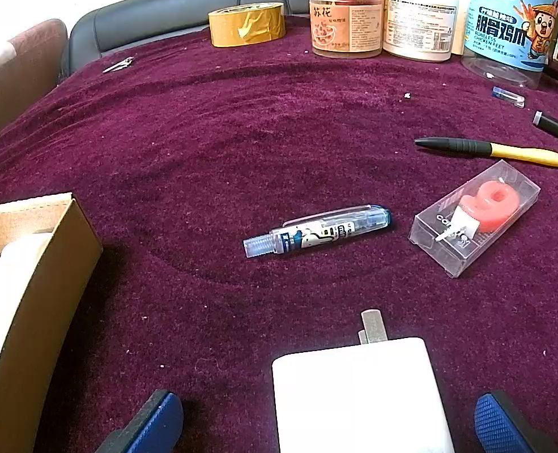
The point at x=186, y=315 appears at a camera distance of 5 in.
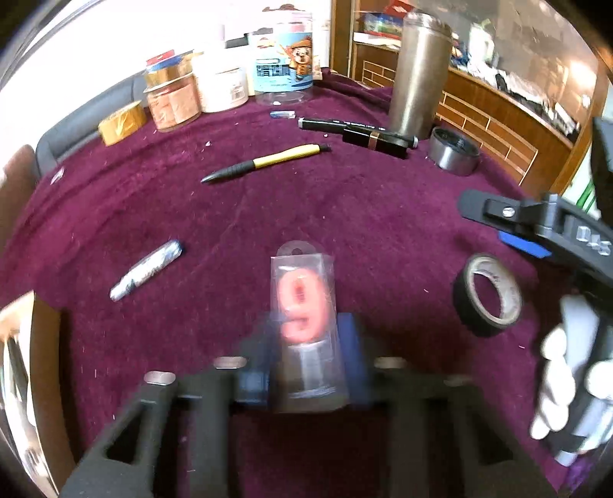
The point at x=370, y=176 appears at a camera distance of 8 in.
